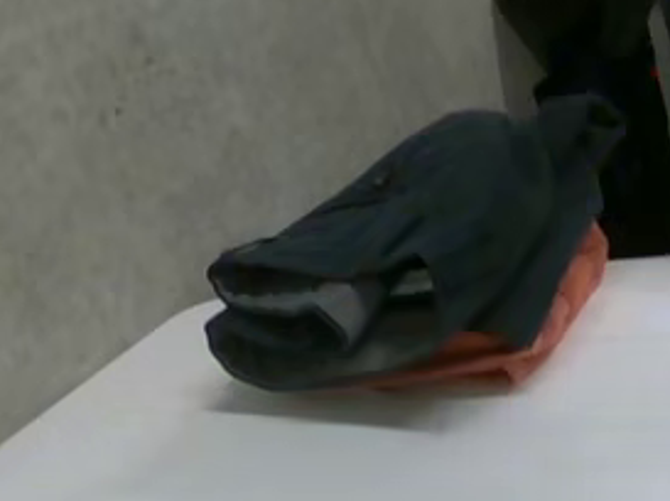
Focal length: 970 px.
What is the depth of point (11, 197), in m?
0.826
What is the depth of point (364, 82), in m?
1.330
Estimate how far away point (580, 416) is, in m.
0.539
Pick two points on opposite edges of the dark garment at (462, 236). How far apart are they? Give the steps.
Real size ≈ 25.8 cm
Endpoints: (216, 291), (599, 206)
Size in pixels = √((599 − 216)² + (291 − 206)²) = 392 px
